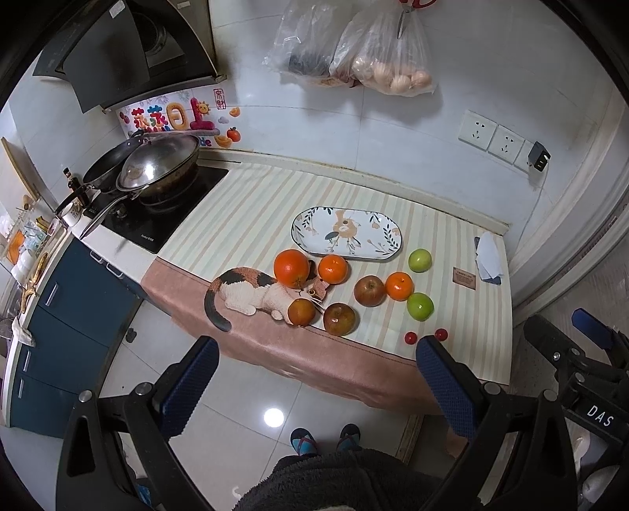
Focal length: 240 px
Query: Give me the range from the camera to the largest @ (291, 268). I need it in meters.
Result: Around 0.484m.
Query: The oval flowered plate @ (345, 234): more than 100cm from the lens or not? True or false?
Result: False.
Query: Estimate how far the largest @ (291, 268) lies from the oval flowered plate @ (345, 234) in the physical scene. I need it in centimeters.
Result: Roughly 19.4cm in a straight line.
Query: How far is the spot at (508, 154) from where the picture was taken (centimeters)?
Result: Estimated at 43.0cm.
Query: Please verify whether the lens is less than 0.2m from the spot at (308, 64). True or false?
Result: False.
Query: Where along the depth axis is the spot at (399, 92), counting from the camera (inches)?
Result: Somewhere near 15.5in.
